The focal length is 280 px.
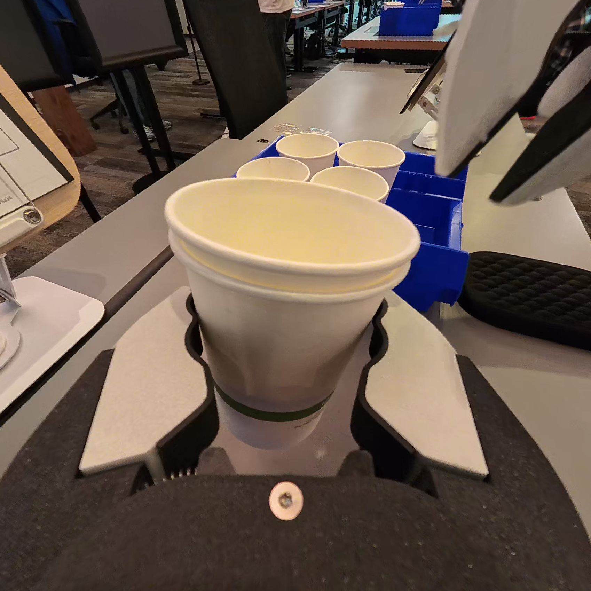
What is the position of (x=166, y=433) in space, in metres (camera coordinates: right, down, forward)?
(-0.029, 0.031, 0.062)

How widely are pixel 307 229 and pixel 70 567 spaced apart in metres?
0.135

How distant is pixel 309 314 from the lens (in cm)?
8.1

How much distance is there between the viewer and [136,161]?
2.340 meters

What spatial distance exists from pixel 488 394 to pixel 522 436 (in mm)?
12

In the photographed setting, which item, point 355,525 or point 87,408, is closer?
point 355,525

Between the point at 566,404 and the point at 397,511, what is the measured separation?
332 millimetres

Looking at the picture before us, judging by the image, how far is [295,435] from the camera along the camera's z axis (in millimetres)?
139

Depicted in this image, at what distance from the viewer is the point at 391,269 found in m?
0.079

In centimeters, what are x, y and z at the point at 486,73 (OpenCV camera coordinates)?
(4.6, -5.3, 7.0)

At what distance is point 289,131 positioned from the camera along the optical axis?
2.822 feet

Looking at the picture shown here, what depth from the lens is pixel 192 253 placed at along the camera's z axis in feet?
0.260

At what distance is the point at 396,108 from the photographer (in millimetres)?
1003

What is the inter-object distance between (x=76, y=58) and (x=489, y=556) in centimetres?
345.4

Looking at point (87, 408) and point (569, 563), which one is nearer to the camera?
point (569, 563)

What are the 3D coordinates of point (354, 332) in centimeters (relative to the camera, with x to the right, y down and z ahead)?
(2.0, 1.3, 9.8)

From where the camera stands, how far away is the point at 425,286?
306 millimetres

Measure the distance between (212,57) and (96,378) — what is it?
118.5 cm

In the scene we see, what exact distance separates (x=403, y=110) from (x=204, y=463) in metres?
0.752

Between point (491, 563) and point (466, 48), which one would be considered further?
point (466, 48)

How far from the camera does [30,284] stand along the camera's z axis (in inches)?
14.43
